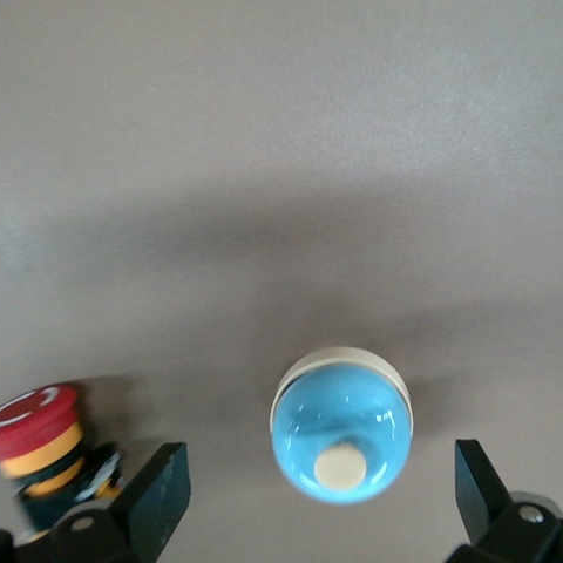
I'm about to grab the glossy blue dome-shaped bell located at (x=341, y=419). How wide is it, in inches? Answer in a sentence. From the image, the width of the glossy blue dome-shaped bell located at (x=341, y=419) is estimated at 2.3 inches.
